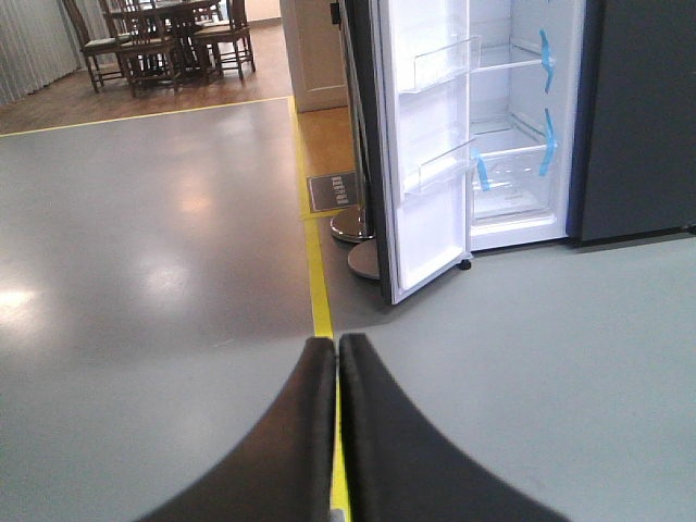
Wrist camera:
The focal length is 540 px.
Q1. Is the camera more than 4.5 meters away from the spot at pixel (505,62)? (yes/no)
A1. no

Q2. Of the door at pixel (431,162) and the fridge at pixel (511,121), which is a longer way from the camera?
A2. fridge

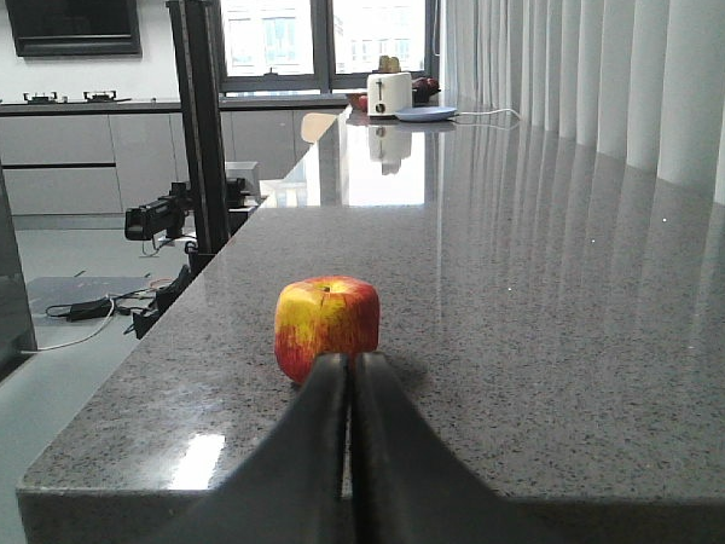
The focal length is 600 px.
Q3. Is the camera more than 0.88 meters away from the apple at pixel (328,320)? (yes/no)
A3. no

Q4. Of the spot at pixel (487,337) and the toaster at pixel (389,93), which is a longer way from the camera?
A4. toaster at pixel (389,93)

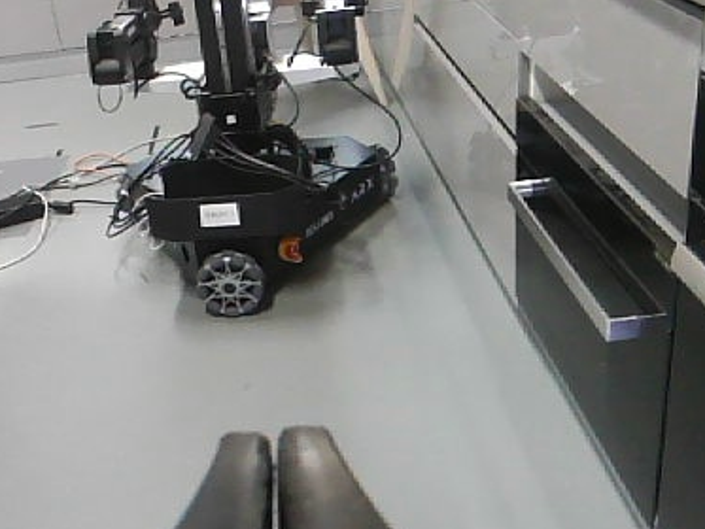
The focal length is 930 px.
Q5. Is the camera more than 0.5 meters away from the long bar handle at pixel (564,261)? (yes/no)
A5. yes

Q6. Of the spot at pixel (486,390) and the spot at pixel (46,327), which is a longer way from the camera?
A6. spot at pixel (46,327)

